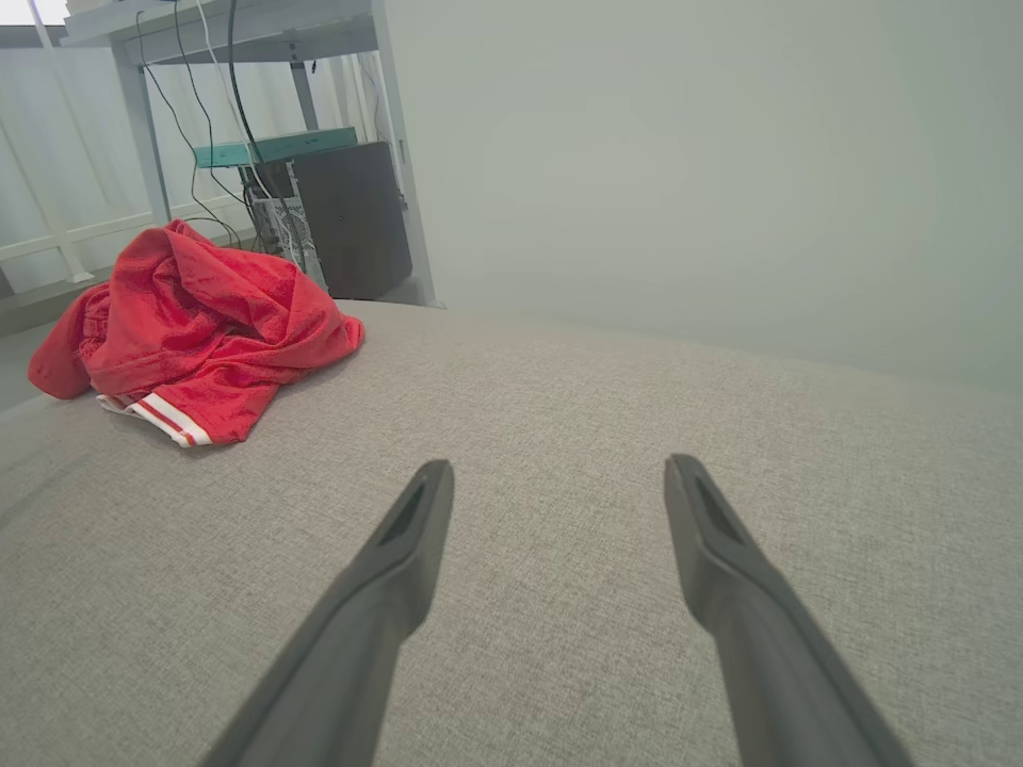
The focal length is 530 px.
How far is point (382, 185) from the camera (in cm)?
183.0
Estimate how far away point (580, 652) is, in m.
0.19
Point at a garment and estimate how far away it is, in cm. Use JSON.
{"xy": [208, 326], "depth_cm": 35.8}
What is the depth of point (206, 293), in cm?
34.7
